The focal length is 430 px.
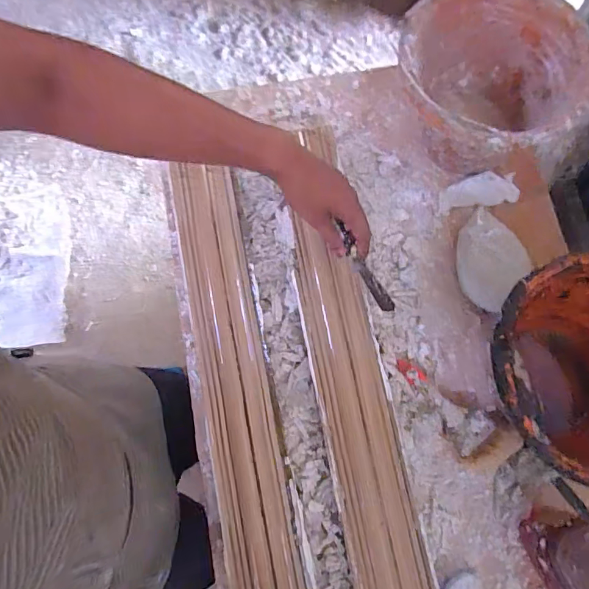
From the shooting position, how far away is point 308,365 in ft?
1.963

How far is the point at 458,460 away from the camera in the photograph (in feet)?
1.846

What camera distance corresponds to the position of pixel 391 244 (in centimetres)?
65.8

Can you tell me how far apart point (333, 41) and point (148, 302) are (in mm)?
1258

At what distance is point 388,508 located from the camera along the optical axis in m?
0.510

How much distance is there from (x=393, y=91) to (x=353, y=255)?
1.138ft

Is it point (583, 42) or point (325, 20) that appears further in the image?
point (325, 20)

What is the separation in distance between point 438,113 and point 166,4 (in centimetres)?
176.1

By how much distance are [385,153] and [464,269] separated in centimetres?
23.7

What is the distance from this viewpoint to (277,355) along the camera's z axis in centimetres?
60.7

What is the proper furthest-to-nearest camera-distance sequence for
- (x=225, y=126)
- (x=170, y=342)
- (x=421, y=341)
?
(x=170, y=342) → (x=421, y=341) → (x=225, y=126)

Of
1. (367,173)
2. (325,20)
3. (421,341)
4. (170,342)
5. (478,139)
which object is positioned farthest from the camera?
(325,20)

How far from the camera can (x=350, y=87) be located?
0.738m

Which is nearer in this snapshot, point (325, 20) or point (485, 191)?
point (485, 191)

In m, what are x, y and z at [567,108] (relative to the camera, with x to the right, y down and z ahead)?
(0.353, -0.238, 0.545)

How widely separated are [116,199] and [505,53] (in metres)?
1.397

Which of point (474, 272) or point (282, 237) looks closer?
point (474, 272)

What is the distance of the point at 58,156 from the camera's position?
172.2 cm

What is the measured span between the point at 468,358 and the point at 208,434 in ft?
1.265

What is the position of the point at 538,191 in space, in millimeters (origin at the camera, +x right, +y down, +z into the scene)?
(422, -177, 722)

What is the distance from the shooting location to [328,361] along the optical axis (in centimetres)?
58.9

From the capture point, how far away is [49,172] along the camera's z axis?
1.702 m

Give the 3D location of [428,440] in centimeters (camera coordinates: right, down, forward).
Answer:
(18.8, 20.4, 57.2)
